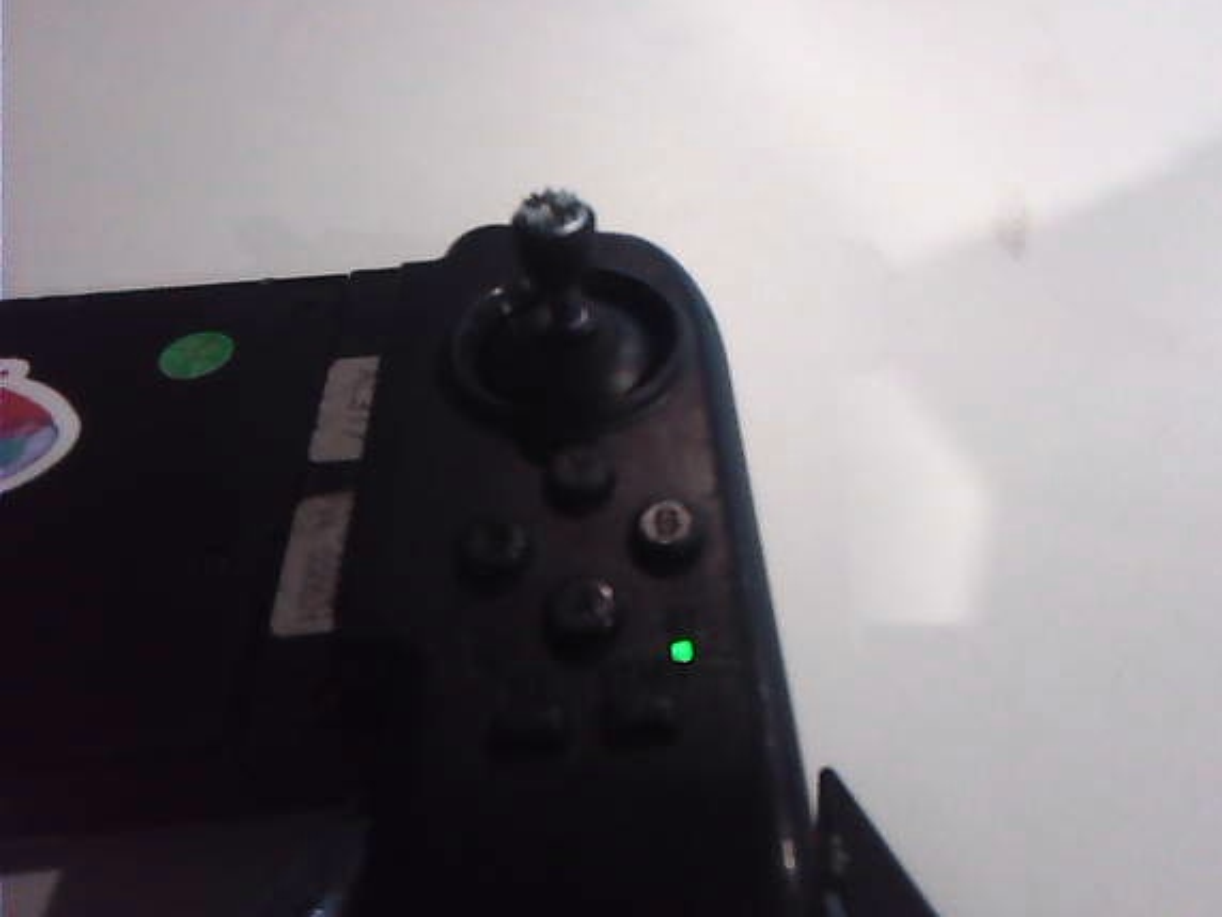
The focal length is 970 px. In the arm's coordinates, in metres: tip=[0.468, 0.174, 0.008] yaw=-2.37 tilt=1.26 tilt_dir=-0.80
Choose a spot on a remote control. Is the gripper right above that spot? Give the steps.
Remote control: pixel (430, 597)
Spot straight below the gripper: (605, 779)
Offset right in the image ≈ -0.018 m
Offset up in the image ≈ 0.013 m
Image right, in the arm's axes = (cos(yaw), sin(yaw)) = (cos(-2.37), sin(-2.37)) = (-0.717, -0.697)
Image up, in the arm's axes = (-sin(yaw), cos(yaw)) = (0.697, -0.717)
Move = offset right × image right + offset up × image up = -0.018 × (-0.717, -0.697) + 0.013 × (0.697, -0.717) = (0.022, 0.003) m
Target = tip + move = (0.468, 0.174) + (0.022, 0.003) = (0.490, 0.177) m
Distance to move = √(0.022² + 0.003²) = 0.022 m
Lined up (within 0.02 m)? 0.022 ≥ 0.02, so no
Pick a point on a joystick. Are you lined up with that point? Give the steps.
Joystick: pixel (554, 242)
Spot straight below the gripper: (605, 779)
Offset right in the image ≈ -0.008 m
Offset up in the image ≈ 0.048 m
Image right, in the arm's axes = (cos(yaw), sin(yaw)) = (cos(-2.37), sin(-2.37)) = (-0.717, -0.697)
Image up, in the arm's axes = (-sin(yaw), cos(yaw)) = (0.697, -0.717)
Move = offset right × image right + offset up × image up = -0.008 × (-0.717, -0.697) + 0.048 × (0.697, -0.717) = (0.039, -0.029) m
Target = tip + move = (0.468, 0.174) + (0.039, -0.029) = (0.507, 0.145) m
Distance to move = √(0.039² + (-0.029)²) = 0.049 m
Lined up (within 0.02 m)? 0.049 ≥ 0.02, so no
